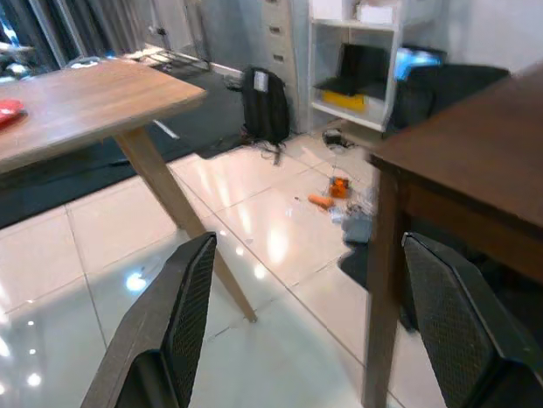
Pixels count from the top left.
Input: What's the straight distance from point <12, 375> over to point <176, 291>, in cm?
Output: Just about 118.7 centimeters.
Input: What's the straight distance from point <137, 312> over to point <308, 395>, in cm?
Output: Just about 87.4 centimeters.
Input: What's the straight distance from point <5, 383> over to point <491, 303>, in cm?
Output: Just about 122.6 centimeters.
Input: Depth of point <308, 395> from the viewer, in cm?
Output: It's roughly 83.0 centimeters from the lens.
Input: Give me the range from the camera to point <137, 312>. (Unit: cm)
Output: That's 7.5 centimeters.
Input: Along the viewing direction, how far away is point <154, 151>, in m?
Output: Point <154, 151> sits about 0.721 meters away.
